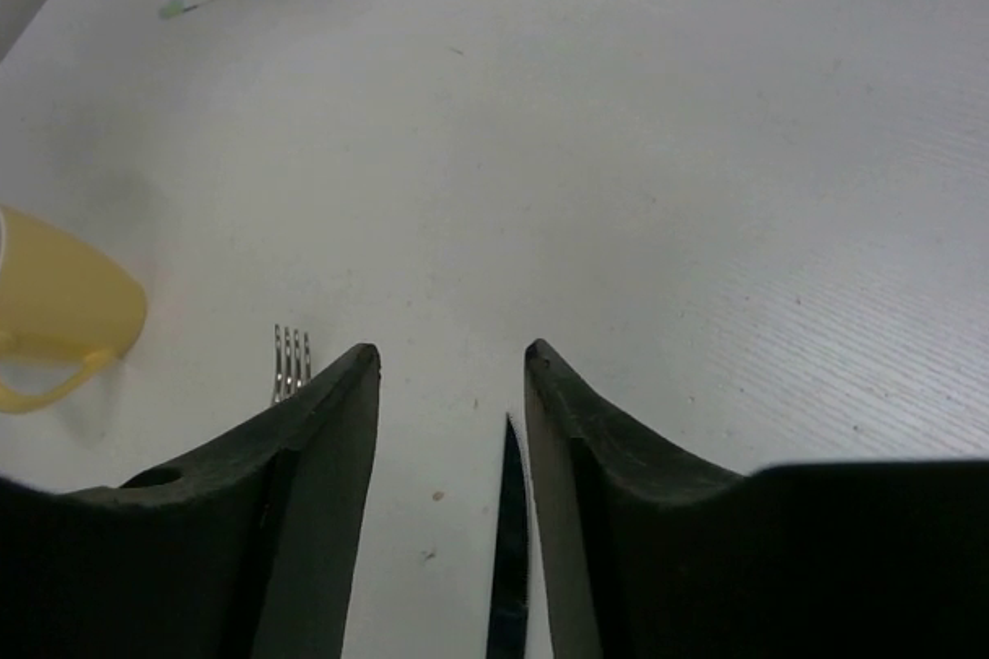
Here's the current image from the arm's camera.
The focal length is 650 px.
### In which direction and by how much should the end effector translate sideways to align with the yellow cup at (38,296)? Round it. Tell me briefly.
Looks like 8 inches to the left.

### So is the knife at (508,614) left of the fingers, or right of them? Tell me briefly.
Right, that's it.

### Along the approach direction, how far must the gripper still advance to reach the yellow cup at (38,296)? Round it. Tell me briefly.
Roughly 5 inches.

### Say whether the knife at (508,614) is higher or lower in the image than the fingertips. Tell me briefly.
In the image, the knife at (508,614) appears lower than the fingertips.

